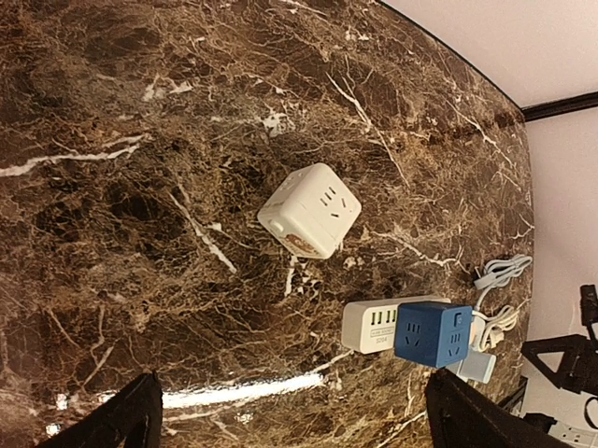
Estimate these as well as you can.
**Using top-left origin pixel coordinates, which of the white cube socket adapter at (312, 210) or the white rectangular power strip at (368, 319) has the maximum vertical coordinate?
[a] the white cube socket adapter [b] the white rectangular power strip**
b

**To widen the gap between the white cube socket adapter and the blue cube at (433, 329), which way in the picture should the white cube socket adapter be slid, right or left?
[a] right [b] left**
b

**Measuring in pixels up from the bottom edge of the photo, is the white cube socket adapter at a lesser height than the white rectangular power strip?
[a] yes [b] no**
b

**From the camera's point of view, which way should the gripper move to reach the white rectangular power strip, right or left?
[a] left [b] right**
b

**To stop the white cube socket adapter from being pushed sideways into the blue cube at (433, 329), which side of the white cube socket adapter should a stopper go on, left or right, as the camera sees it?
[a] right [b] left**
a

